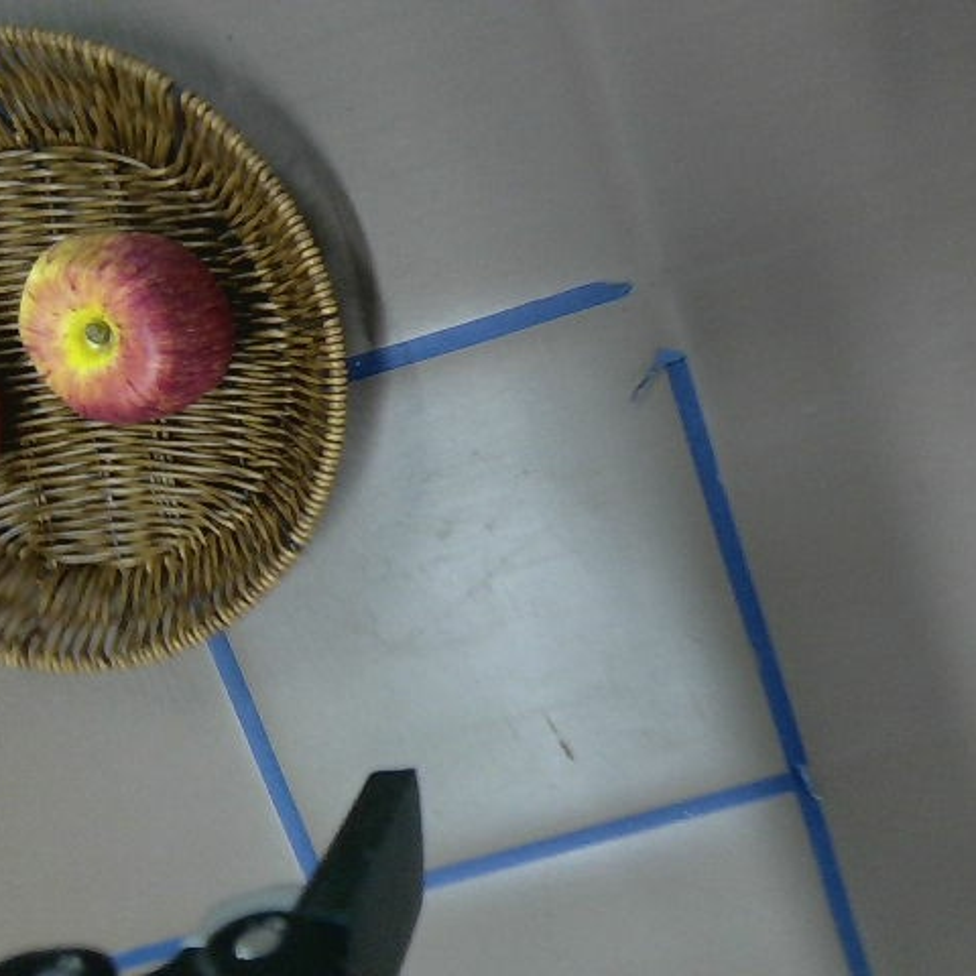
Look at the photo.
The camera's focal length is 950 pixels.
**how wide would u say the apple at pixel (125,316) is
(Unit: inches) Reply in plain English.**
The width of the apple at pixel (125,316) is 2.8 inches.

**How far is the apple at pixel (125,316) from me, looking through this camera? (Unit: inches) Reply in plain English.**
The distance between the lens and the apple at pixel (125,316) is 13.7 inches.

